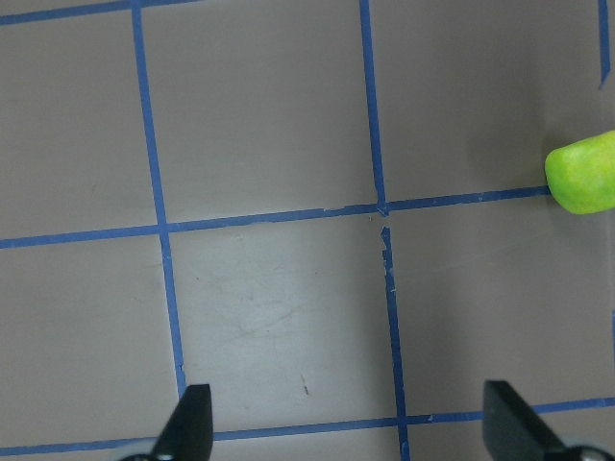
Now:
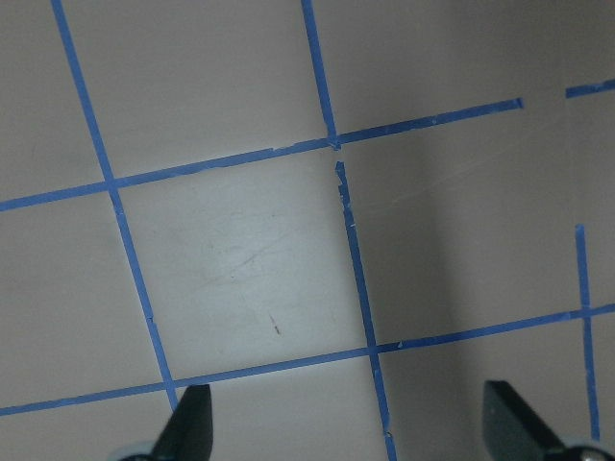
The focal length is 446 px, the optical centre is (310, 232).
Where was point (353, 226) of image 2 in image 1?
[393, 291]
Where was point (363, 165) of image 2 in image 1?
[408, 233]
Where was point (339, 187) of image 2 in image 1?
[383, 252]
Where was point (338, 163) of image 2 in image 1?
[385, 229]
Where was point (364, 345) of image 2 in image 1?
[394, 414]
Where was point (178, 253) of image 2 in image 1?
[218, 301]
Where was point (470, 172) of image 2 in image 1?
[511, 249]
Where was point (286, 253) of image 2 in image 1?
[325, 311]
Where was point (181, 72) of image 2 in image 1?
[245, 131]
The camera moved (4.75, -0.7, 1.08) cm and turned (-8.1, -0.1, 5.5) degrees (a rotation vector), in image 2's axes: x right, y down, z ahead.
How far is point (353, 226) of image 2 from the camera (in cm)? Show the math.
Match in image 1: (393, 291)
Lens distortion: small
Without the rotation = (393, 291) rotated by (8.1, 0.1, -5.5) degrees = (395, 220)
Parallax in x = 395 - 353 = 42 px
Pixels from centre = 395 - 310 = 85 px
Depth = (focal length * move right - pixels from centre * move ahead) / parallax = (446 * 4.75 - 85 * 1.08) / 42 = (2118.5 - 91.8) / 42 = 2026.7 / 42 = 48.3 cm
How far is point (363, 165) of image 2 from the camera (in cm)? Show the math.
Match in image 1: (408, 233)
Lens distortion: small
Without the rotation = (408, 233) rotated by (8.1, 0.1, -5.5) degrees = (407, 160)
Parallax in x = 407 - 363 = 44 px
Pixels from centre = 407 - 310 = 97 px
Depth = (focal length * move right - pixels from centre * move ahead) / parallax = (446 * 4.75 - 97 * 1.08) / 44 = (2118.5 - 104.76) / 44 = 2013.74 / 44 = 45.8 cm
